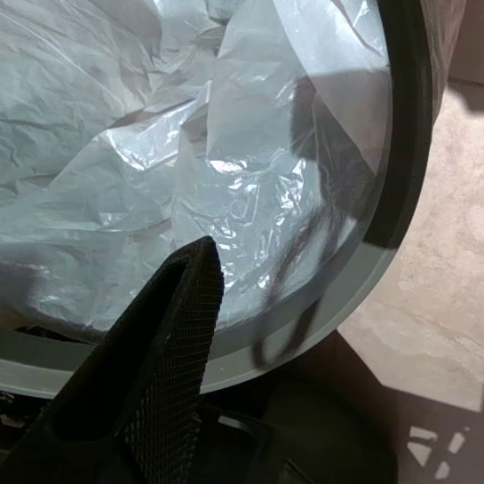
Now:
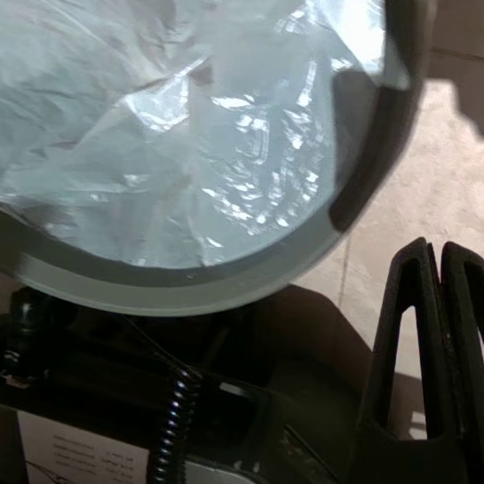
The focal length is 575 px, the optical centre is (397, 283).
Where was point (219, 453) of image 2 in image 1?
out of view
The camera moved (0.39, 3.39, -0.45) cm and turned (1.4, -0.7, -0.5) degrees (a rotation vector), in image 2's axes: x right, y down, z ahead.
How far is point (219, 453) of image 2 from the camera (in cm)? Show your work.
Same point in image 1: out of view, so can't triangulate
Estimated depth ≈ 38.6 cm
